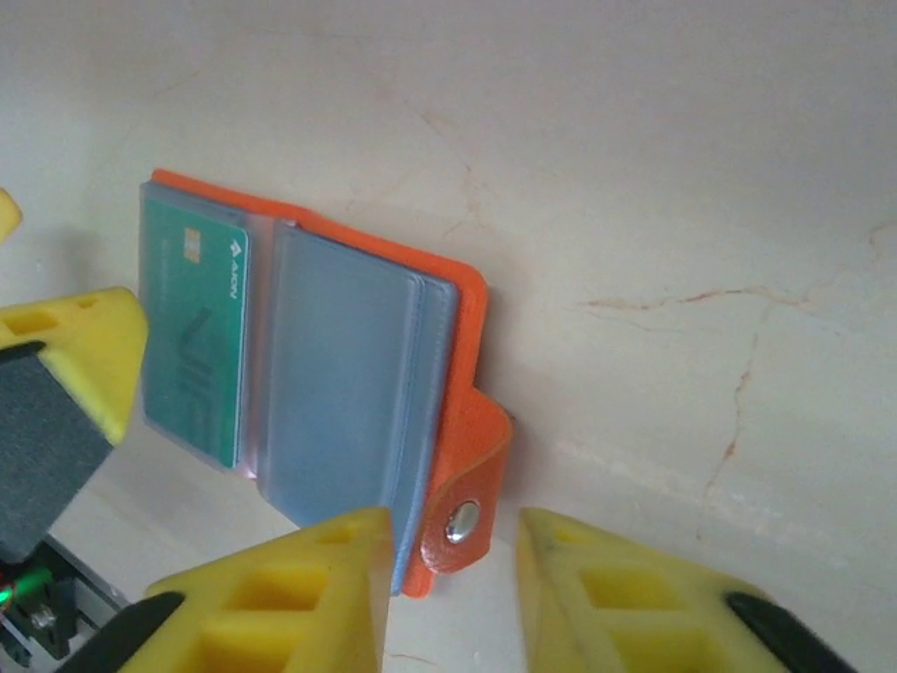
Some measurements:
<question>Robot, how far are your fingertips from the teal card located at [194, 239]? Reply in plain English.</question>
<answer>Straight-line range from the fingertips to the teal card: 13.6 centimetres.</answer>
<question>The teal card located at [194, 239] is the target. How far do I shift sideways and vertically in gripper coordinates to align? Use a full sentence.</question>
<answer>The in-plane displacement from the gripper axis to the teal card located at [194, 239] amounts to 8.4 centimetres left and 2.0 centimetres up.</answer>
